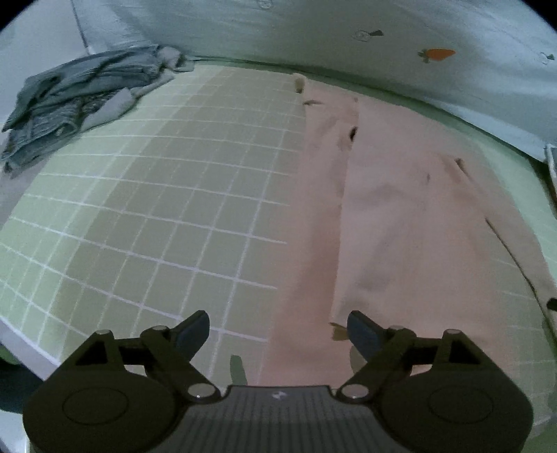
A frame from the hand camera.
Input: Work out how far the surface at [461, 82] is from the surface at [306, 347]. (Unit: centimeters)
Output: Best guess: 57.2 cm.
Input: What distance separates the surface at [306, 347] from the camera in centimeters?
Output: It's about 19.8 cm away.
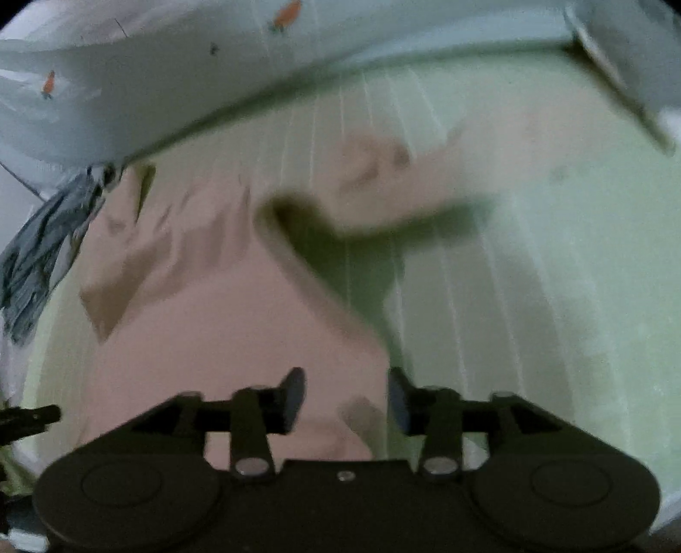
Input: Work out how far the surface at [210, 42] is from the surface at [316, 300]. (Unit: centimeters)
Output: Best guess: 40.0 cm.
Input: What distance separates the surface at [505, 364] from the camera in centimeters?
Output: It's about 17.7 cm away.
